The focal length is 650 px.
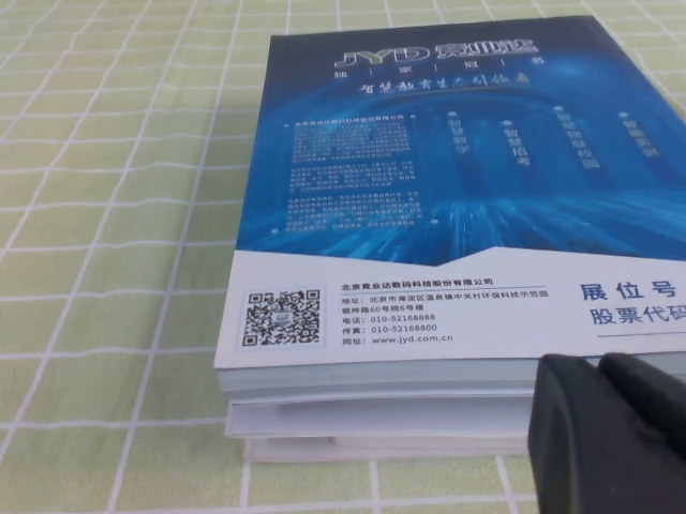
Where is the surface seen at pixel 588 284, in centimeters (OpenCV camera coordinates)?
(9.0, 0.7, 23.2)

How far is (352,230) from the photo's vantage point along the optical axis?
264 millimetres

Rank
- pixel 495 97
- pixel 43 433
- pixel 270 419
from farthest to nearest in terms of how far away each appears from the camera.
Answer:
1. pixel 495 97
2. pixel 43 433
3. pixel 270 419

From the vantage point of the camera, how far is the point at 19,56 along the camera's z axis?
1.880 ft

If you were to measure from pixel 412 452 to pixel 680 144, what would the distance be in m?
0.187

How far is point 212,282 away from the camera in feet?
1.086

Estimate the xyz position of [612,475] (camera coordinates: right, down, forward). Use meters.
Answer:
(0.031, 0.024, 0.073)

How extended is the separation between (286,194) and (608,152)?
0.147 metres

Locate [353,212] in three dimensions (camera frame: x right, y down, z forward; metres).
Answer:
(0.007, -0.023, 0.274)

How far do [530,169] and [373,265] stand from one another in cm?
9.4

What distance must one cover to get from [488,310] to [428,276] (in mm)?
26

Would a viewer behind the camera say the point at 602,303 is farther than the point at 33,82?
No

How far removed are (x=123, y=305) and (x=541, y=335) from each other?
202mm

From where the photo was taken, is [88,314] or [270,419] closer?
[270,419]

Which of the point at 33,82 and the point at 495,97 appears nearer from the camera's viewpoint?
the point at 495,97

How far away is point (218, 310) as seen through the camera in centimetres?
31.5

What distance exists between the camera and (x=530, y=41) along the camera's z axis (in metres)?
0.396

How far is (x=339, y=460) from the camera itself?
24.9 cm

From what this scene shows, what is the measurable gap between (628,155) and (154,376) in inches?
9.14

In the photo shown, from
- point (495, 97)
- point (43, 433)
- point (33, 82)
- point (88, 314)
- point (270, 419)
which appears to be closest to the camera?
point (270, 419)

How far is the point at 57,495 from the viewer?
243 mm

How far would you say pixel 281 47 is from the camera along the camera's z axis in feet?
1.371

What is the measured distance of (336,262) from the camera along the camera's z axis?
0.818 ft
